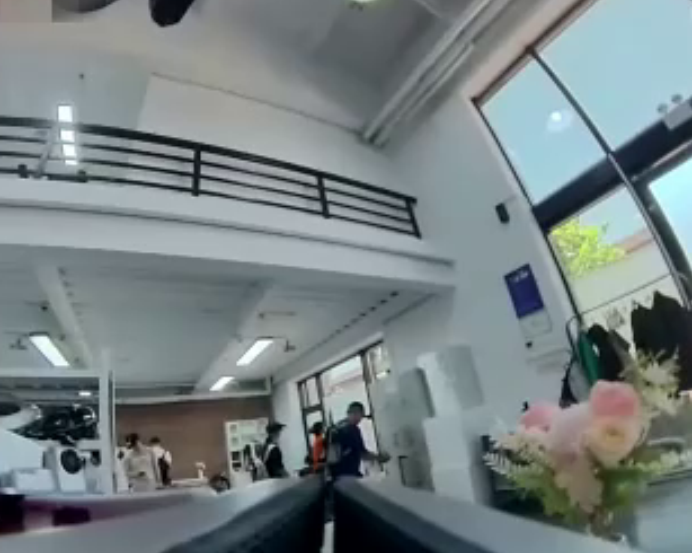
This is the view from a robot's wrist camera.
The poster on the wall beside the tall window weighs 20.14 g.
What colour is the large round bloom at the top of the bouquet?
The large round bloom is pink.
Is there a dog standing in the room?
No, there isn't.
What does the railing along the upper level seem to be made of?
The railing seems to be made of metal.
I need to know: is the flowers seen at (591,450) nearer the camera than pixel (492,312) is? (yes/no)
yes
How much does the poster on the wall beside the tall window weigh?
20.14 g
